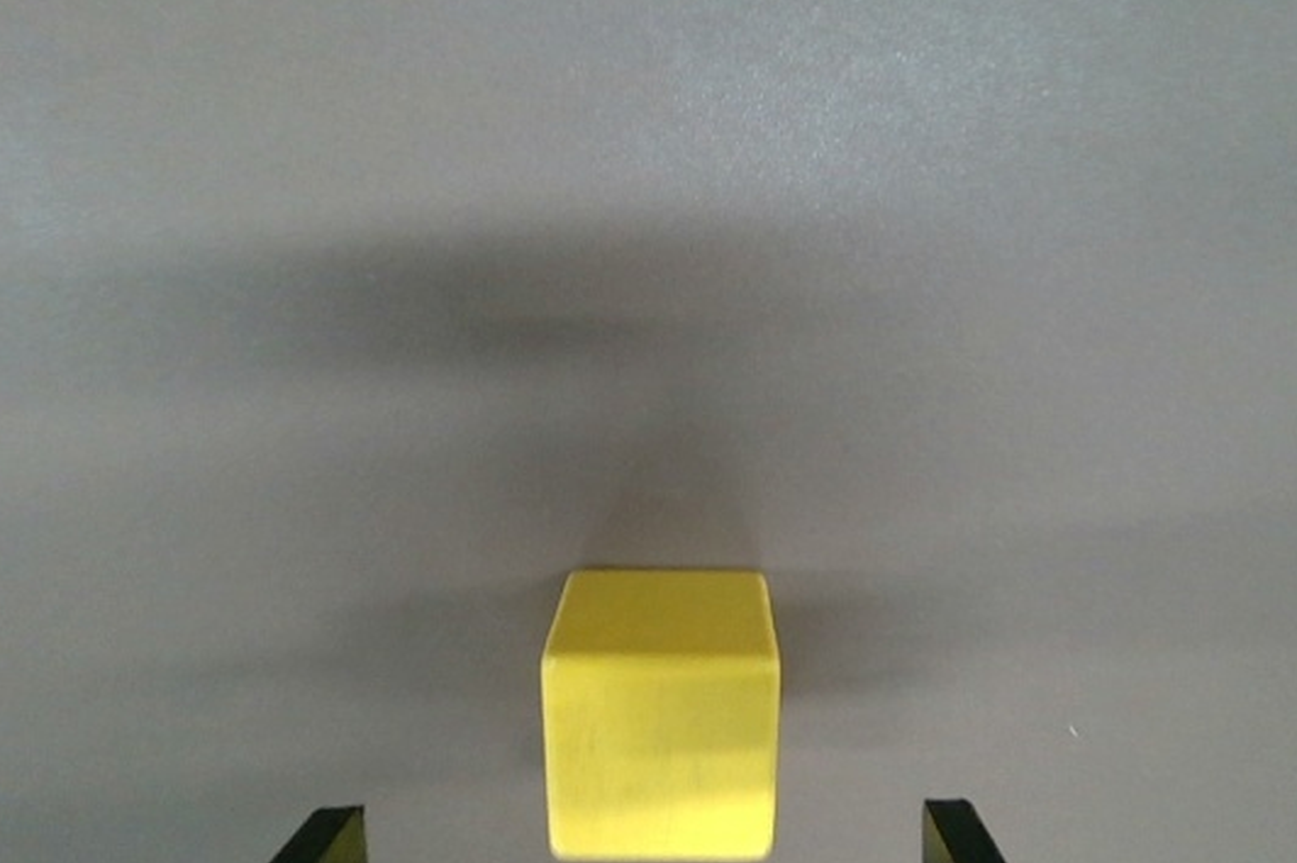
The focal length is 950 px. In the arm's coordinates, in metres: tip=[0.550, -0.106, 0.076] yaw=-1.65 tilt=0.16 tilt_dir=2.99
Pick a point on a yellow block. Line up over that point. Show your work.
Yellow block: pixel (661, 657)
Where the gripper would land: (657, 710)
Error right in the picture ≈ 0.001 m
Error up in the picture ≈ 0.011 m
Picture right, in the arm's axes = (cos(yaw), sin(yaw)) = (cos(-1.65), sin(-1.65)) = (-0.079, -0.997)
Picture up, in the arm's axes = (-sin(yaw), cos(yaw)) = (0.997, -0.079)
Move = error right × picture right + error up × picture up = 0.001 × (-0.079, -0.997) + 0.011 × (0.997, -0.079) = (0.011, -0.002) m
Target = tip + move = (0.550, -0.106) + (0.011, -0.002) = (0.561, -0.108) m
Distance to move = √(0.011² + (-0.002)²) = 0.011 m
Lined up already (within 0.02 m)? 0.011 < 0.02, so yes
